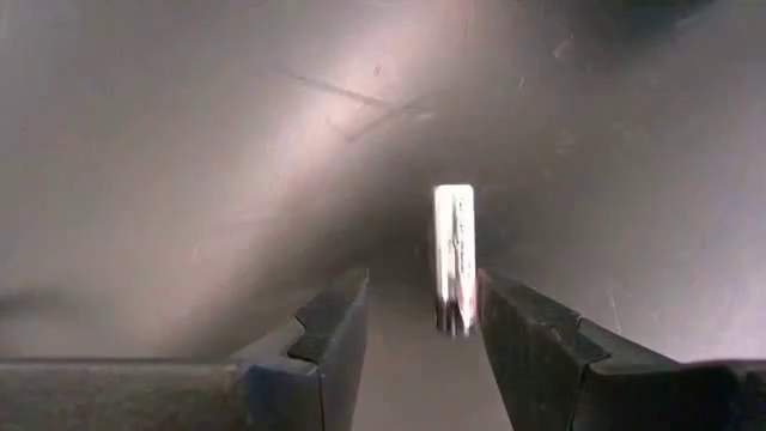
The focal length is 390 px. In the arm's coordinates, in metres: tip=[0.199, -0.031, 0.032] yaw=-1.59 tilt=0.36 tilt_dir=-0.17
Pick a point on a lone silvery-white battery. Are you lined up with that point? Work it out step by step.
Lone silvery-white battery: at (455, 256)
Going straight down, the gripper lands at: (410, 273)
Gap right in the picture ≈ 0.015 m
Gap up in the picture ≈ 0.006 m
Picture right, in the arm's axes = (cos(yaw), sin(yaw)) = (cos(-1.59), sin(-1.59)) = (-0.019, -1.000)
Picture up, in the arm's axes = (-sin(yaw), cos(yaw)) = (1.000, -0.019)
Move = gap right × picture right + gap up × picture up = 0.015 × (-0.019, -1.000) + 0.006 × (1.000, -0.019) = (0.006, -0.015) m
New position = tip + move = (0.199, -0.031) + (0.006, -0.015) = (0.205, -0.046) m
Distance to move = √(0.006² + (-0.015)²) = 0.016 m
Lined up (within 0.02 m)? 0.016 < 0.02, so yes
